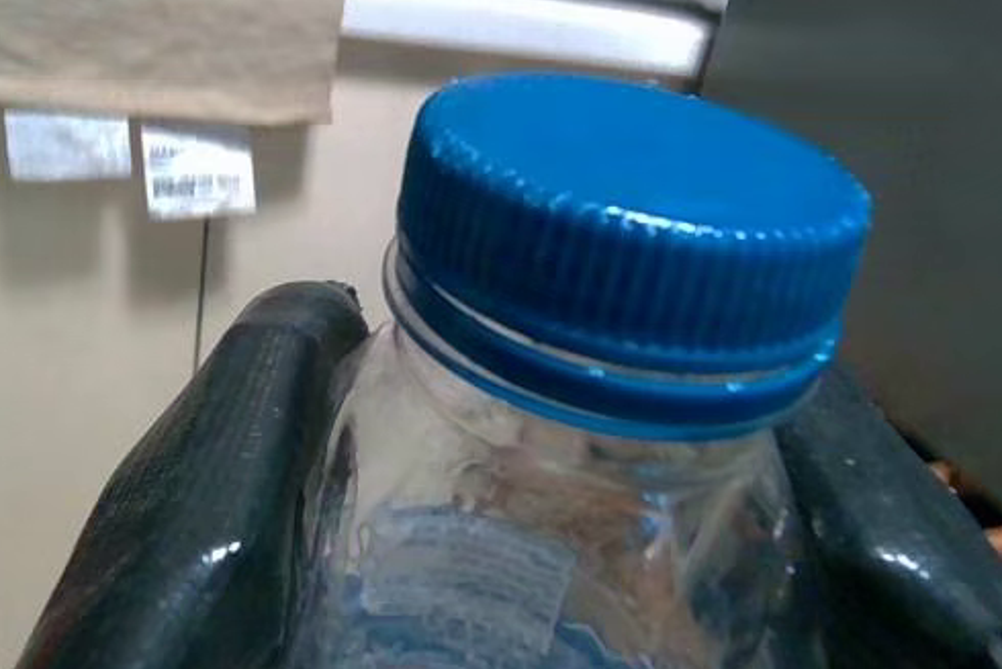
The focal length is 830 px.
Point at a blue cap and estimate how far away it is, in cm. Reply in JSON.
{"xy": [563, 187], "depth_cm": 5.6}
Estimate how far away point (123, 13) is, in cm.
49.1
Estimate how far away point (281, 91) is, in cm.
53.6
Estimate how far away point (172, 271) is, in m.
0.597
